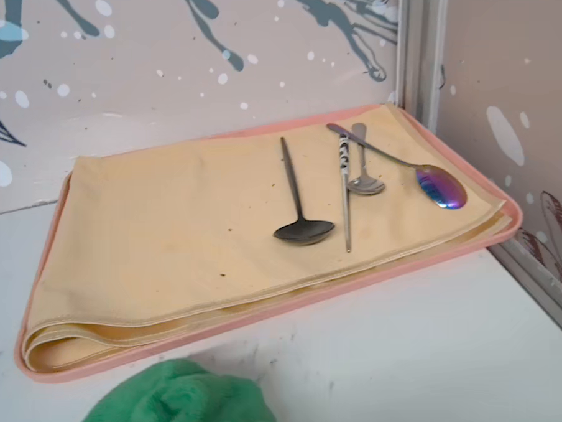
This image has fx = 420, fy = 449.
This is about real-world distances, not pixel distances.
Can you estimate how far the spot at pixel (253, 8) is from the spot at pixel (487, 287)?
The Euclidean distance from the spot at pixel (487, 287) to the spot at pixel (253, 8) measures 360 millimeters.
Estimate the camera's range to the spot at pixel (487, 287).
The spot at pixel (487, 287) has a depth from the camera of 282 millimeters.
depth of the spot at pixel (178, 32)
Relative to the camera, the spot at pixel (178, 32) sits at a depth of 458 millimeters.
